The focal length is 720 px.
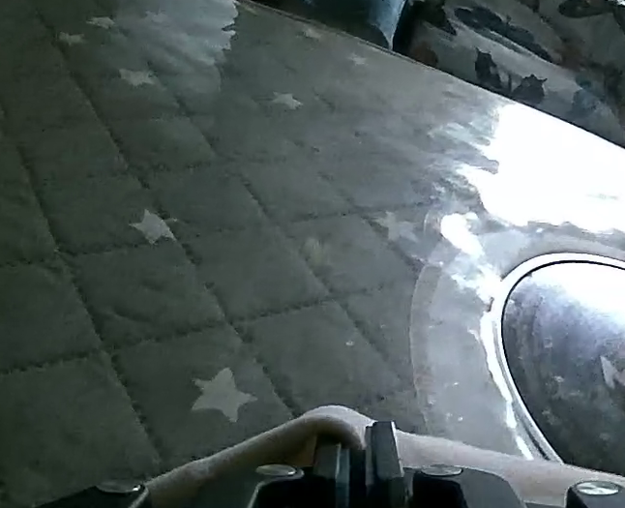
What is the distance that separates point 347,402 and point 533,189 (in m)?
0.267

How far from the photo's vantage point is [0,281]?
25.8cm

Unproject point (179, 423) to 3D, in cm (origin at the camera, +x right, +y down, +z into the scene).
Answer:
(-4.5, 5.6, 23.3)

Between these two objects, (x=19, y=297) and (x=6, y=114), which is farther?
(x=6, y=114)

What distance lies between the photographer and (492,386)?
0.974 ft

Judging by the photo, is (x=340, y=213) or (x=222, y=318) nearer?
(x=222, y=318)

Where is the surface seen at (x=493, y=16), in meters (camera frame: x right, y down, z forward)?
(0.446, -0.593, 1.676)

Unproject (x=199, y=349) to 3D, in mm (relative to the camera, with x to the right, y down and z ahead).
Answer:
(-42, 36, 263)

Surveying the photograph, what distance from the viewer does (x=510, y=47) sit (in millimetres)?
1649

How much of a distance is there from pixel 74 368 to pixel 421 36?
1.539 meters

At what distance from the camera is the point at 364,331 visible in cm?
30.0

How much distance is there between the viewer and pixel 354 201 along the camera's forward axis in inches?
15.11

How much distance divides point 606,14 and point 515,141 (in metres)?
1.390

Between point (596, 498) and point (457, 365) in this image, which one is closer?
point (596, 498)

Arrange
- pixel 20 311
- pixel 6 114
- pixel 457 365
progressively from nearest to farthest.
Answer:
1. pixel 20 311
2. pixel 457 365
3. pixel 6 114

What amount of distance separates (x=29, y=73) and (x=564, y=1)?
1604mm

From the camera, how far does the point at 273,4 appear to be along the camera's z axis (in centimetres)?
124.5

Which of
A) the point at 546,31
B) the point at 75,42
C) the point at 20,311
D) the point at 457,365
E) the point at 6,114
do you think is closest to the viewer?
the point at 20,311

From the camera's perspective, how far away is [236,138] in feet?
1.314

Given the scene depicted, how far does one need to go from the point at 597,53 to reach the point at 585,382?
1.597 meters

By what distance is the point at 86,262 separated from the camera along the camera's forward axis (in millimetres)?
283

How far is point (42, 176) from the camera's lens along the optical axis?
0.319 metres

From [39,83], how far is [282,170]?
152mm
